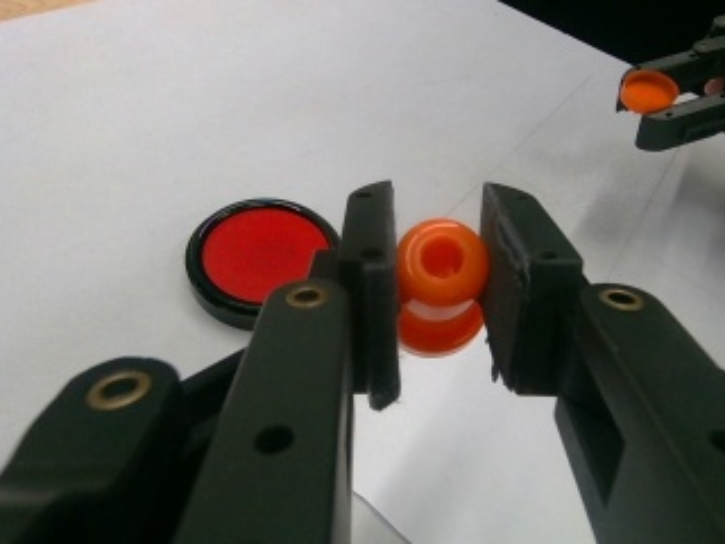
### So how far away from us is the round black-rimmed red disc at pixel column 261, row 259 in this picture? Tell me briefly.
About 22.2 cm.

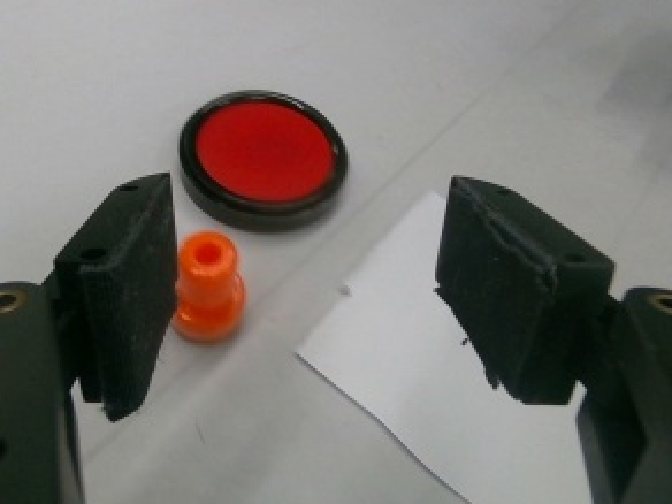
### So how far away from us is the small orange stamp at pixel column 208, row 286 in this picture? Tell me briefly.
About 14.1 cm.

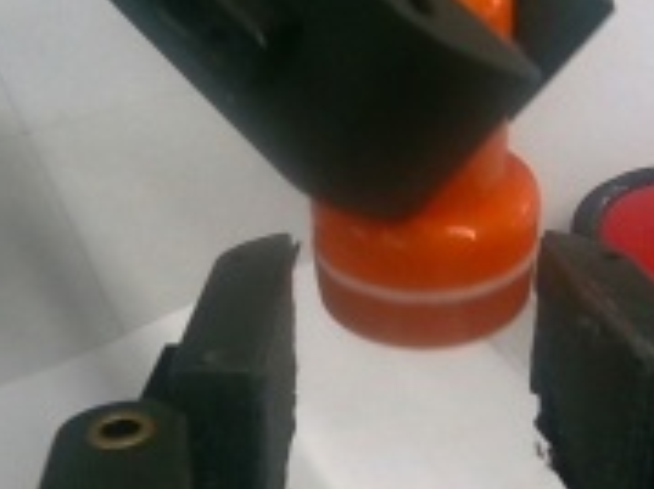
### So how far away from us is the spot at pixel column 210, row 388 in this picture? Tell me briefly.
About 7.0 cm.

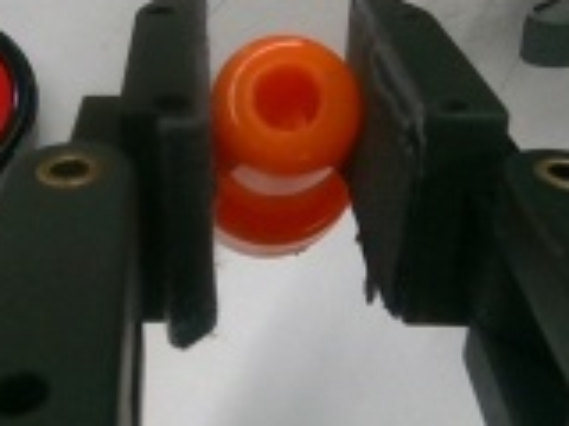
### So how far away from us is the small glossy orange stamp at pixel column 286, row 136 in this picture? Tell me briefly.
About 10.2 cm.

